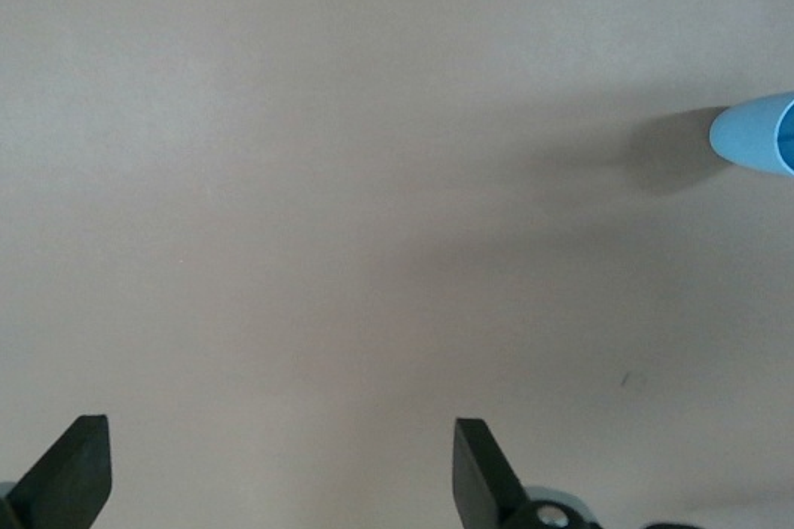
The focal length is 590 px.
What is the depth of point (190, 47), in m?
0.57
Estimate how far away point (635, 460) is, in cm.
64.7
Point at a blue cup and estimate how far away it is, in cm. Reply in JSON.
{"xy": [754, 134], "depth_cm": 51.7}
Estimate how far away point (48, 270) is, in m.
0.61
